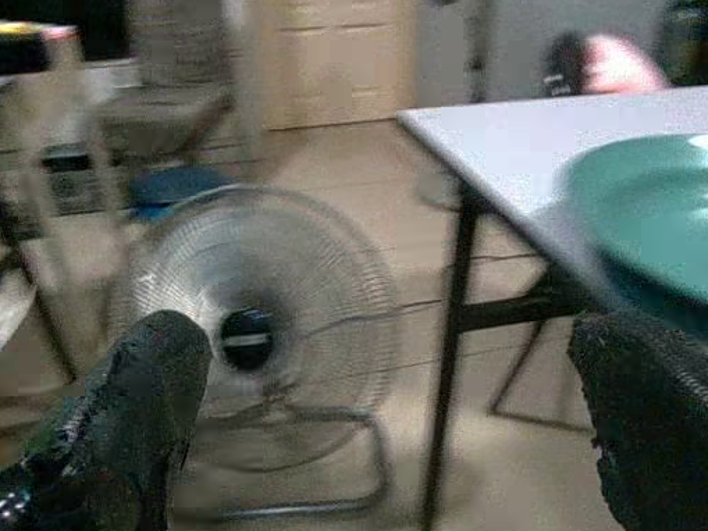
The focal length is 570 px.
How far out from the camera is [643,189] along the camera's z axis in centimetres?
30.9

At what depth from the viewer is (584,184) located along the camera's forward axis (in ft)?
0.98

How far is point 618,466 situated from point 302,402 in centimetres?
79.8

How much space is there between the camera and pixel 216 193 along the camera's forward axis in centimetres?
82.1

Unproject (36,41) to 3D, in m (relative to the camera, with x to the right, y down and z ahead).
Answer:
(-0.452, -0.320, 0.808)

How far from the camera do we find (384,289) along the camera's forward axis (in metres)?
0.80

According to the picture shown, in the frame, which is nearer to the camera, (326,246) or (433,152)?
(433,152)

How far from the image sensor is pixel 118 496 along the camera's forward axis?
0.213 ft

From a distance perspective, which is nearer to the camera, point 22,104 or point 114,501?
point 114,501

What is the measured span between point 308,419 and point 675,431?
826mm

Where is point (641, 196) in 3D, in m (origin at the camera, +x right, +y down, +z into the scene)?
(0.156, -0.037, 0.306)

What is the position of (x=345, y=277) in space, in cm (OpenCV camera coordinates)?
(-1.2, 1.8, 80.9)

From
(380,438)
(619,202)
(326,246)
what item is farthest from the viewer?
(380,438)

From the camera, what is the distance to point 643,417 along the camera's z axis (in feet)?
0.25

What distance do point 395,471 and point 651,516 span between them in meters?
0.90

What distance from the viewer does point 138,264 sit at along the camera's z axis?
2.696ft

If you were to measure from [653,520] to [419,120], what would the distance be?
465 millimetres

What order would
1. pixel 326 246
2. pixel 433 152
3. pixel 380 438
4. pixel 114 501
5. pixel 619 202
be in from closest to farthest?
pixel 114 501
pixel 619 202
pixel 433 152
pixel 326 246
pixel 380 438

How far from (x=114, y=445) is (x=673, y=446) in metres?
0.07

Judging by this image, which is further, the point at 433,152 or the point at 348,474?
the point at 348,474

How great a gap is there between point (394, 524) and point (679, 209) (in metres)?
0.71

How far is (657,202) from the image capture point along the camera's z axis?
1.001 ft

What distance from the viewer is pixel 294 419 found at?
0.86 metres
